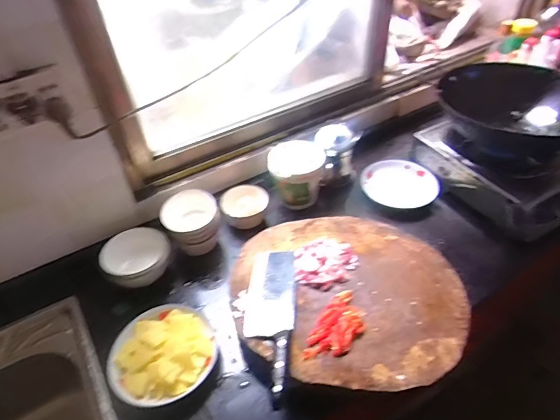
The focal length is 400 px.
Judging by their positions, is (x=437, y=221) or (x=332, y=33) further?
(x=332, y=33)

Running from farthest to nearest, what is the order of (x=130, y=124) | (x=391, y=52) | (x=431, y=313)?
(x=391, y=52)
(x=130, y=124)
(x=431, y=313)

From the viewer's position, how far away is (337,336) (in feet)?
2.131

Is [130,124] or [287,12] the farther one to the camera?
[287,12]

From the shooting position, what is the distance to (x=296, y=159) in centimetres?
93.7

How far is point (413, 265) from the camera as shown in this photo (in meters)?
0.753

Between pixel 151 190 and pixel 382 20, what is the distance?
2.268 feet

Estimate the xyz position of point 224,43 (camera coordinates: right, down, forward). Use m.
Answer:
(-0.170, -0.511, 1.219)

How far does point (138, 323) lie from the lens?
2.478 feet

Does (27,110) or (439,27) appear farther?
(439,27)

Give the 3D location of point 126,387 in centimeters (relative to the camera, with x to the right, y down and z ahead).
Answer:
(-25.7, 29.9, 66.6)

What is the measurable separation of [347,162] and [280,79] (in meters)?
0.426

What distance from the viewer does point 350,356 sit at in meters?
0.634

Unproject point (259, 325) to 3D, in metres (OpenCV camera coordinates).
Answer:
(-0.036, 0.202, 0.690)

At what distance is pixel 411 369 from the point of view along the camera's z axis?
0.620 metres

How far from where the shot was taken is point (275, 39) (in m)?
1.178

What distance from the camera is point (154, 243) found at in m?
0.811

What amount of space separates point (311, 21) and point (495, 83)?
52.7 cm

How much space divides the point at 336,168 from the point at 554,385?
3.908 feet

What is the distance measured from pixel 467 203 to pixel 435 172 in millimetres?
107

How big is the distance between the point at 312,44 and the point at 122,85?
2.013ft

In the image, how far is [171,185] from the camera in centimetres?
90.8

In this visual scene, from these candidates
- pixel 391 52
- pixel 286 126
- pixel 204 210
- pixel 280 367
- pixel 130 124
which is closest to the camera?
pixel 280 367
